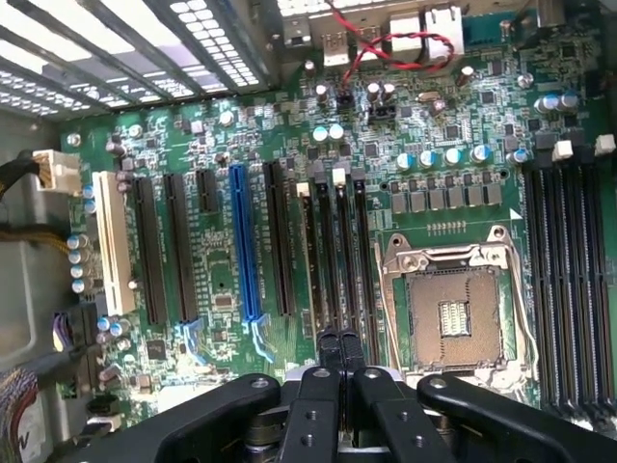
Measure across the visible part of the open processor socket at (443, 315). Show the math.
True span ≈ 7.5 cm
Endpoints: (388, 320), (524, 309)
Span in the image = √((524 − 388)² + (320 − 309)²) = 136 px
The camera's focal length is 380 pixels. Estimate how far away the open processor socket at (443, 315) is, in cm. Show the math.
Distance from the camera = focal length × true span ÷ span in the image = 380 × 7.5 ÷ 136 = 21.0 cm
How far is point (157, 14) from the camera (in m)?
0.136
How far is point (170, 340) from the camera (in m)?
0.238
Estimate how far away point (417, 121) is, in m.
0.215
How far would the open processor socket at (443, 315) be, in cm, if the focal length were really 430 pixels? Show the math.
Distance from the camera = focal length × true span ÷ span in the image = 430 × 7.5 ÷ 136 = 23.7 cm
